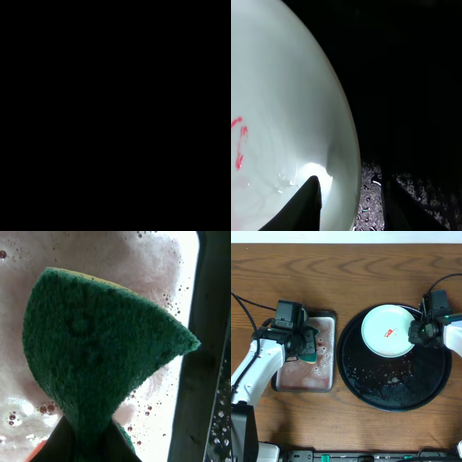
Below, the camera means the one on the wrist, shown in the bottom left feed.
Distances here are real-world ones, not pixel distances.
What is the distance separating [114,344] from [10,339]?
83 millimetres

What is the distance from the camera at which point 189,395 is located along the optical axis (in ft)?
0.52

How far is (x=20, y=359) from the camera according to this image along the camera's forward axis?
0.13 meters

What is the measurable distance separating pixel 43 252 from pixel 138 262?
62 millimetres

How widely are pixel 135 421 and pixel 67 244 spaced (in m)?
0.13

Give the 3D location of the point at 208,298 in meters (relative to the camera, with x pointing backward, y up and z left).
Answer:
(-0.149, 0.033, -0.061)

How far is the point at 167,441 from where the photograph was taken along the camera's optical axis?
168mm

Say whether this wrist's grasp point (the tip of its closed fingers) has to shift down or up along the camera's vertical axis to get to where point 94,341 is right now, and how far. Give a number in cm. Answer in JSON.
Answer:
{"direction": "up", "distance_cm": 3.6}

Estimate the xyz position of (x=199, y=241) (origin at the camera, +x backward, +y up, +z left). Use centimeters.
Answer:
(-15.4, 7.4, -5.8)

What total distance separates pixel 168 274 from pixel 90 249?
57 millimetres

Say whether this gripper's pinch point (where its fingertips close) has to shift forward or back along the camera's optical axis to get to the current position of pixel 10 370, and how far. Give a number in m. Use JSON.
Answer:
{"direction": "forward", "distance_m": 0.033}

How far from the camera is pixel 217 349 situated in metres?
0.14

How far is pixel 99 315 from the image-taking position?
0.07 meters

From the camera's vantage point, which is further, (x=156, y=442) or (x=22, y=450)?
(x=156, y=442)

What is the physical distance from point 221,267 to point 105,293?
0.332ft

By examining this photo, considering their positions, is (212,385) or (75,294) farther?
(212,385)

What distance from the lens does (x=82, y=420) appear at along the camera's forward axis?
0.07m

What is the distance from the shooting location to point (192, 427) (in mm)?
155

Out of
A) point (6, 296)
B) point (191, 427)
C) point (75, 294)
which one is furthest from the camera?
point (191, 427)

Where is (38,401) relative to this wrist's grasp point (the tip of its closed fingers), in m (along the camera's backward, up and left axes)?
(-0.042, -0.004, 0.039)

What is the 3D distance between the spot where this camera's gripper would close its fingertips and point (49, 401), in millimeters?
54

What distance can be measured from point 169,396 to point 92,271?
0.352 ft

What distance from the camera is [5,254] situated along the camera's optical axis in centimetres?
11.6

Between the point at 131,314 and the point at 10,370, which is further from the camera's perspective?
the point at 10,370

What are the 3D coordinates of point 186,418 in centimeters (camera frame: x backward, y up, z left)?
(-15.9, -5.3, -5.1)

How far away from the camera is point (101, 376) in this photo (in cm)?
7.6

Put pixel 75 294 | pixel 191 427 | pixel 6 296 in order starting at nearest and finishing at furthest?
1. pixel 75 294
2. pixel 6 296
3. pixel 191 427
